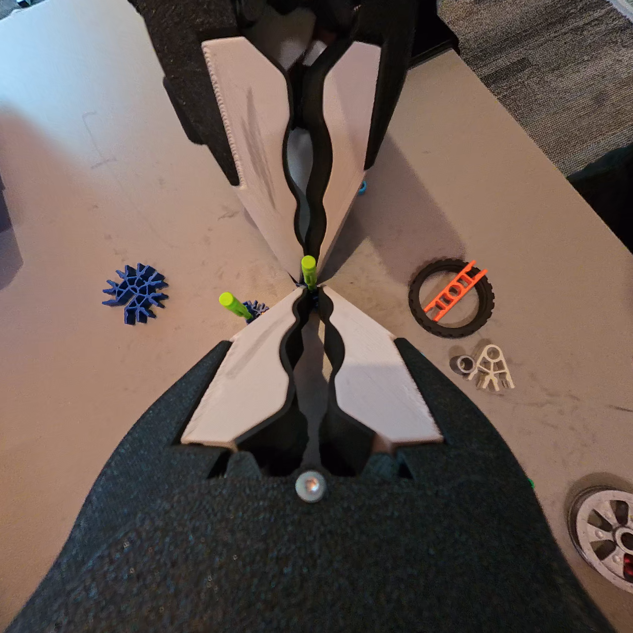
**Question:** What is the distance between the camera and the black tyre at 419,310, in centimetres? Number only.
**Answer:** 14.6

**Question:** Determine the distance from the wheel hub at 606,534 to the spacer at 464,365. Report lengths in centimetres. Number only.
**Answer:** 9.0

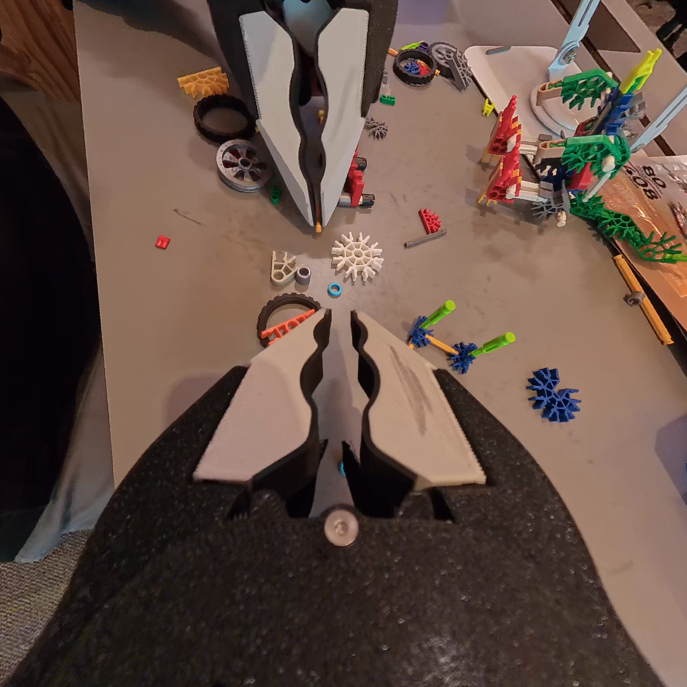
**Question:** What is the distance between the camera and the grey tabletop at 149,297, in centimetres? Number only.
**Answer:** 17.4

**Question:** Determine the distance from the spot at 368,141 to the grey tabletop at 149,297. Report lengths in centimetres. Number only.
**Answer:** 22.0

